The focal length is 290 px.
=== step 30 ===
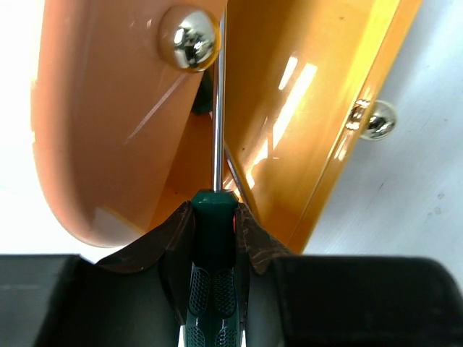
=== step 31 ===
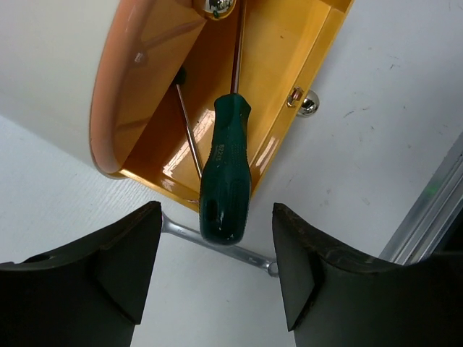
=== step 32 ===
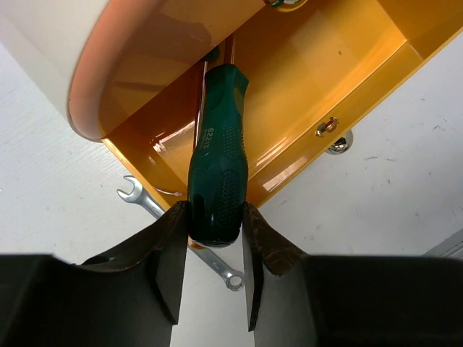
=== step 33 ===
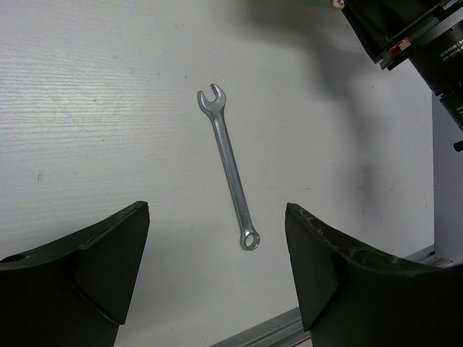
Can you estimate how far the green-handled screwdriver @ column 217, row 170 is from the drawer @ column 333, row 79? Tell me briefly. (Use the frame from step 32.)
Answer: Around 14.1cm, point to point.
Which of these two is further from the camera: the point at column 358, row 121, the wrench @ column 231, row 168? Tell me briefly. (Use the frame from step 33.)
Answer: Probably the point at column 358, row 121.
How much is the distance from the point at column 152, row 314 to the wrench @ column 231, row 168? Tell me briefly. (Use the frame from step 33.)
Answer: approx 16.8cm
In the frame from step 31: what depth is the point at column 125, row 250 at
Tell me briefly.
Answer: Looks like 9.7cm.
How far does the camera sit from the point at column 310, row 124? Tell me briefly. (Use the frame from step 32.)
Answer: Depth: 22.3cm.
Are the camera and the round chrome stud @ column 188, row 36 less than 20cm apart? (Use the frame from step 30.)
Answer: yes
